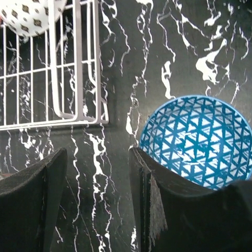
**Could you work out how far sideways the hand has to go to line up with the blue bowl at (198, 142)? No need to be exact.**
Around 5 in right.

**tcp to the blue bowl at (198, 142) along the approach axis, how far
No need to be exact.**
3 in from the fingertips.

